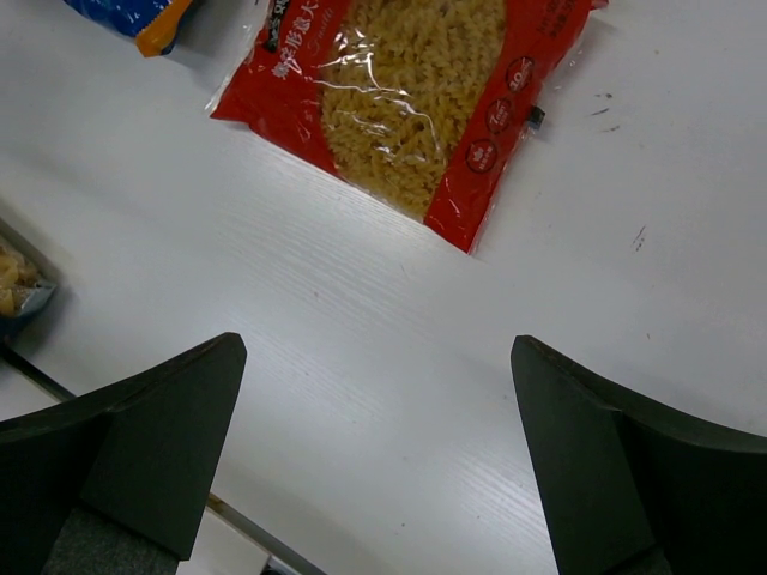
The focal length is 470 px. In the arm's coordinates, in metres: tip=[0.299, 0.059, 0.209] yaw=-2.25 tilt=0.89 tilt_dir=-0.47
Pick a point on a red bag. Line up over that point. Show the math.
Red bag: at (405, 96)
Going straight down, the gripper lands at: (454, 309)
Offset right in the image ≈ -0.026 m
Offset up in the image ≈ 0.139 m
Image right, in the arm's axes = (cos(yaw), sin(yaw)) = (cos(-2.25), sin(-2.25)) = (-0.628, -0.778)
Image up, in the arm's axes = (-sin(yaw), cos(yaw)) = (0.778, -0.628)
Move = offset right × image right + offset up × image up = -0.026 × (-0.628, -0.778) + 0.139 × (0.778, -0.628) = (0.124, -0.067) m
Goal = tip + move = (0.299, 0.059) + (0.124, -0.067) = (0.423, -0.008) m
Length of the move = √(0.124² + (-0.067)²) = 0.141 m
Lined up already (within 0.02 m)? 0.141 ≥ 0.02, so no
